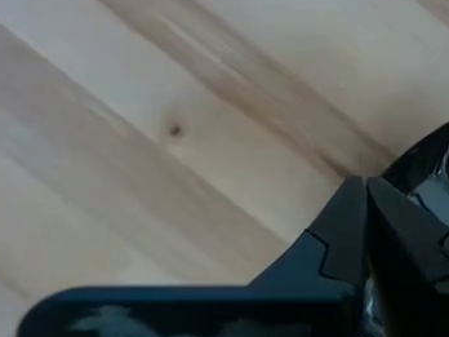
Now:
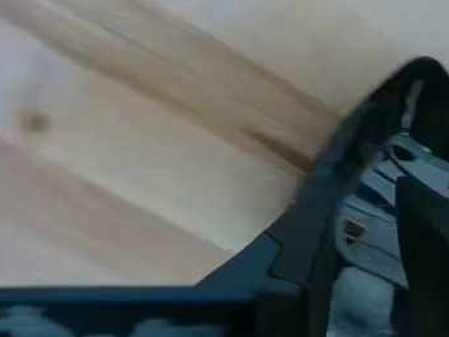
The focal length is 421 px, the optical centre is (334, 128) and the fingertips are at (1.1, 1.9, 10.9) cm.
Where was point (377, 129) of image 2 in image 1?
[419, 168]
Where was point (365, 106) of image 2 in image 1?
[412, 150]
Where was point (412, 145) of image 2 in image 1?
[444, 183]
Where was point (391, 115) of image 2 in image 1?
[431, 158]
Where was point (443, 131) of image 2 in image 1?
out of view
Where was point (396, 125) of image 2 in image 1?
[434, 166]
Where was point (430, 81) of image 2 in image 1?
out of view
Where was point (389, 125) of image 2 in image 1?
[428, 166]
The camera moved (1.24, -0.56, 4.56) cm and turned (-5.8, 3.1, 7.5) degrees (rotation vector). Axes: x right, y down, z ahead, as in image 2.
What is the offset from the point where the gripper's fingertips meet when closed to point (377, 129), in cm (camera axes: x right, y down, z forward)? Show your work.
In image 1: (419, 168)
Lens distortion: small
With the camera's turn undone = (419, 168) rotated by (5.8, -3.1, -7.5) degrees = (397, 115)
Parallax in x = 397 - 377 = 20 px
Pixels from centre = 397 - 334 = 63 px
Depth = (focal length · move right - pixels from centre · move ahead) / parallax = (421 · 1.24 - 63 · 4.56) / 20 = (522.04 - 287.28) / 20 = 234.76 / 20 = 11.7 cm
Right of the camera = (x - centre x) · depth / focal length = (377 - 334) · 11.7 / 421 = 1.2 cm
Down from the camera = (y - centre y) · depth / focal length = (129 - 128) · 11.7 / 421 = 0.0 cm
From the fingertips = (right, down, depth) - fingertips = (1.2, 0.0, 11.7) - (1.1, 1.9, 10.9) = (0.1, -1.9, 0.8) cm
Would closing now pinch that exact spot? maybe
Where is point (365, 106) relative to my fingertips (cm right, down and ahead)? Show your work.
In image 1: (412, 150)
Lens distortion: small
With the camera's turn undone = (412, 150) rotated by (5.8, -3.1, -7.5) degrees = (388, 99)
Parallax in x = 388 - 365 = 23 px
Pixels from centre = 388 - 334 = 54 px
Depth = (focal length · move right - pixels from centre · move ahead) / parallax = (421 · 1.24 - 54 · 4.56) / 23 = (522.04 - 246.24) / 23 = 275.8 / 23 = 12.0 cm
Right of the camera = (x - centre x) · depth / focal length = (365 - 334) · 12.0 / 421 = 0.9 cm
Down from the camera = (y - centre y) · depth / focal length = (106 - 128) · 12.0 / 421 = -0.6 cm
From the fingertips = (right, down, depth) - fingertips = (0.9, -0.6, 12.0) - (1.1, 1.9, 10.9) = (-0.2, -2.5, 1.1) cm
Would closing now pinch that exact spot? no
